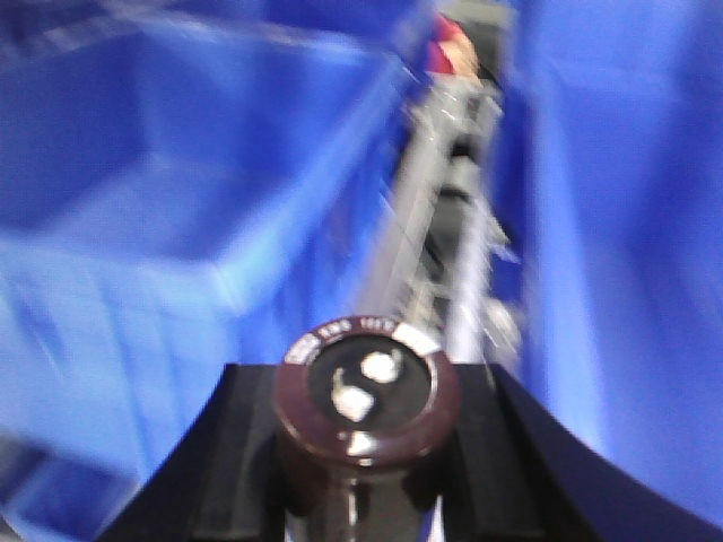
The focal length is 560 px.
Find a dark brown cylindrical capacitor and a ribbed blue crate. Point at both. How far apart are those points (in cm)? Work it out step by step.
Dark brown cylindrical capacitor: at (367, 390), depth: about 8.8 cm
Ribbed blue crate: at (182, 160), depth: about 66.2 cm
Gap across the image: about 25.2 cm
Depth gap = 66.2 - 8.8 = 57.4 cm
Total distance = sqrt(gap across the image^2 + depth gap^2) = sqrt(25.2^2 + 57.4^2) = 62.7 cm
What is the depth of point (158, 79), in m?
0.60
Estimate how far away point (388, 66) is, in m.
0.57
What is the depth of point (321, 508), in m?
0.09
